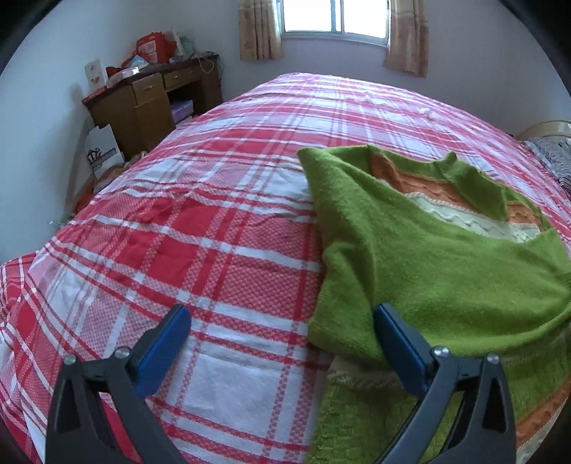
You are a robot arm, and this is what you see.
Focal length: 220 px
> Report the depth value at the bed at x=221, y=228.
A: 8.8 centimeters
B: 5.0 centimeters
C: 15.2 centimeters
C
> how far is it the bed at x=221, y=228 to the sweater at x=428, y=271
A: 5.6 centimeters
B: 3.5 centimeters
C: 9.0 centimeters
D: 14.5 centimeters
D
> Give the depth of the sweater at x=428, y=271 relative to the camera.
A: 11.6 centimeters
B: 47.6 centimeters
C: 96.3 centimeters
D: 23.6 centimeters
A
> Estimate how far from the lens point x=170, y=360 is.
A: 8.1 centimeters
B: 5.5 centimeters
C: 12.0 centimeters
A
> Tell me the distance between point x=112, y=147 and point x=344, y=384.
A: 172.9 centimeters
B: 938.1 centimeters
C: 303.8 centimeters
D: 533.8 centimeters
A
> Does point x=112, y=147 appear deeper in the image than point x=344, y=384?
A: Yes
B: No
A
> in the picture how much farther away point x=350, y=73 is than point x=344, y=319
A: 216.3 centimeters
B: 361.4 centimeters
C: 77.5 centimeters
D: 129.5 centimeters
D
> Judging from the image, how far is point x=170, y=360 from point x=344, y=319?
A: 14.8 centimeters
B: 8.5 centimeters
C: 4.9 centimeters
B
